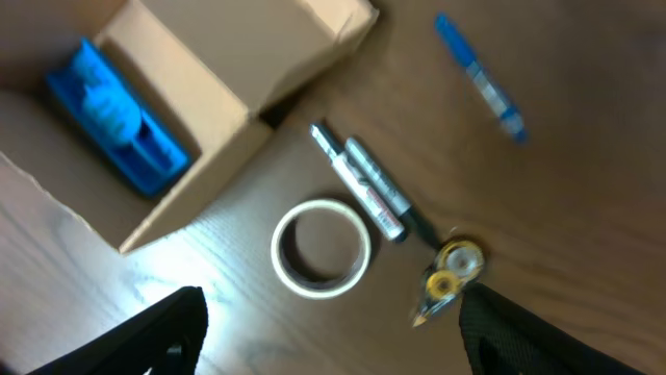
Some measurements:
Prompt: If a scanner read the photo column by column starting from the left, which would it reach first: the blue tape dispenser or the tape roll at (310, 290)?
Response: the blue tape dispenser

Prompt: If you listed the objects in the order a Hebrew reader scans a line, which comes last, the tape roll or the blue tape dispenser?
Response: the blue tape dispenser

